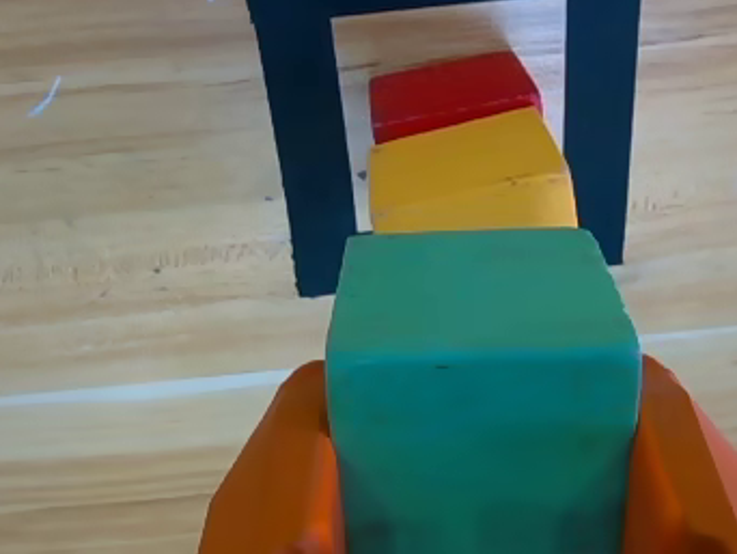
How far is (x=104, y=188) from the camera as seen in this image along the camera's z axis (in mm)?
250

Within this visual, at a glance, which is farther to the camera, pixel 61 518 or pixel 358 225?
pixel 61 518

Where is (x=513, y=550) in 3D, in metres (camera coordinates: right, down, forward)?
(0.021, 0.039, 0.118)

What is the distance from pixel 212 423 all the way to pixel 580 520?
195 millimetres

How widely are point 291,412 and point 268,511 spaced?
0.02 m

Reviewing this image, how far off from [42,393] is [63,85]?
0.346 ft

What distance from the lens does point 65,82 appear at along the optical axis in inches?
9.28

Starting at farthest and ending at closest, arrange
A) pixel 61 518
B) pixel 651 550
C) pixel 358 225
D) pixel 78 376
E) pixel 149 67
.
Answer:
pixel 61 518 → pixel 78 376 → pixel 358 225 → pixel 149 67 → pixel 651 550

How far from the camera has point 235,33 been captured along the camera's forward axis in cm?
23.0

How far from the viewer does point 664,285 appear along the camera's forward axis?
267 mm

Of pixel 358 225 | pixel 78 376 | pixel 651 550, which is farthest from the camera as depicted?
pixel 78 376

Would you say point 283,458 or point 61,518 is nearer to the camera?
point 283,458

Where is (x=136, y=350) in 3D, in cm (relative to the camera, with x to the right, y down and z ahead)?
(-7.4, 2.4, 27.6)

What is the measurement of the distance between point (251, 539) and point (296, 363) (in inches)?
7.31

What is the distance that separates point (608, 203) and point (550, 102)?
3.7 cm

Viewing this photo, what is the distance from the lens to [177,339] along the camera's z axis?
27.5cm

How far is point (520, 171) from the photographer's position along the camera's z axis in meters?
0.17

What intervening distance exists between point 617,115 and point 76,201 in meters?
0.16

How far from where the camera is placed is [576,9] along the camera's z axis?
227 mm

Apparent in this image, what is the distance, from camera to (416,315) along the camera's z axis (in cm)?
11.2

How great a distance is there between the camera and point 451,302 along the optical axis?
115 mm

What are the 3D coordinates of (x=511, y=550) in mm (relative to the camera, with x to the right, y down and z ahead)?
(21, 39, 118)

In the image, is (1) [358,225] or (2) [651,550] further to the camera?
(1) [358,225]
